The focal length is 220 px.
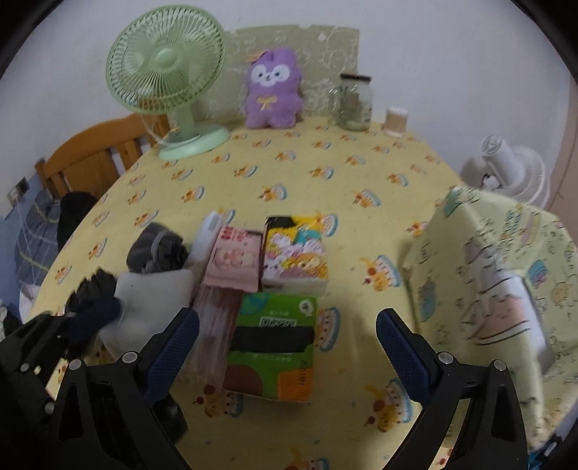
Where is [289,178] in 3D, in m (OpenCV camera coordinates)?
(0.003, -0.099, 0.307)

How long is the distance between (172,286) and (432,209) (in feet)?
1.018

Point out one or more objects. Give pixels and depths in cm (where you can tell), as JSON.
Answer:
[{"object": "green tissue pack", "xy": [274, 343], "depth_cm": 12.9}, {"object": "patterned box", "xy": [498, 274]}]

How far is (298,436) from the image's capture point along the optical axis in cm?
10.5

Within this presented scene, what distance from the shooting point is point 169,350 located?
78 mm

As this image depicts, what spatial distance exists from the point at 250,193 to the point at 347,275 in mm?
168

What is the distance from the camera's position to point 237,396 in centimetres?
12.5

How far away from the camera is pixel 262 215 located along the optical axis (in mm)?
251

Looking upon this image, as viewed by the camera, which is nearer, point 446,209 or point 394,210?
point 446,209

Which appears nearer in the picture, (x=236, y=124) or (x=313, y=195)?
(x=313, y=195)

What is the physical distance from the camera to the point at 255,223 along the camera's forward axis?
24.2 cm

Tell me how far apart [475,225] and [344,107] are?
46.2cm

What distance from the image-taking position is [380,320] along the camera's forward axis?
10.7cm

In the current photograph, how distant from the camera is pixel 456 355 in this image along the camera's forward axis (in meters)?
0.088

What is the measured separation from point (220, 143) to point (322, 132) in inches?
8.87

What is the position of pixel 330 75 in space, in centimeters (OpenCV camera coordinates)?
(11.4, -45.2, 44.6)

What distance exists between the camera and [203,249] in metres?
0.193

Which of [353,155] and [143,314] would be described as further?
[353,155]
